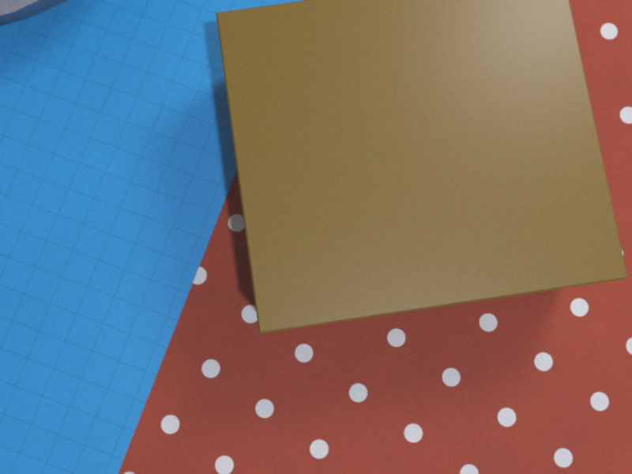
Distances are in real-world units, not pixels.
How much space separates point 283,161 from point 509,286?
0.358 ft

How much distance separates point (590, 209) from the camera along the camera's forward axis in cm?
25.8

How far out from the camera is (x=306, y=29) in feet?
0.876

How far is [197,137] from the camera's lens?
13.01 inches

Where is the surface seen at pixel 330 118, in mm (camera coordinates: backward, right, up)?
(-262, 6, 52)

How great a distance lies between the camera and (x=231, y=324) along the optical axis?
0.319m

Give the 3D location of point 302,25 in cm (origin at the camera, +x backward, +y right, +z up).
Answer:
(-26.7, -0.6, 9.3)

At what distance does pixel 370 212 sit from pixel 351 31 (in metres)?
0.081

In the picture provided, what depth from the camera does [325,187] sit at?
0.258 meters

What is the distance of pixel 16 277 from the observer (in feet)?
1.053

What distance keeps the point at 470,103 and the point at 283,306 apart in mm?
119

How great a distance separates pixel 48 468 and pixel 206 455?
81 millimetres

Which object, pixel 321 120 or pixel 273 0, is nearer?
pixel 321 120

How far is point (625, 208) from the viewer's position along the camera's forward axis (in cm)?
32.7

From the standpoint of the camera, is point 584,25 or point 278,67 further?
point 584,25

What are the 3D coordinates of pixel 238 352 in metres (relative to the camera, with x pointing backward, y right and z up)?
(-0.317, -0.040, -0.061)

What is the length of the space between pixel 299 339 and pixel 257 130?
0.116 metres

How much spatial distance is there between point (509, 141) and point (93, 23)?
235mm

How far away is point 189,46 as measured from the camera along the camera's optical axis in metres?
0.337

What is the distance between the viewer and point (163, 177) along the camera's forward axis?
328 millimetres
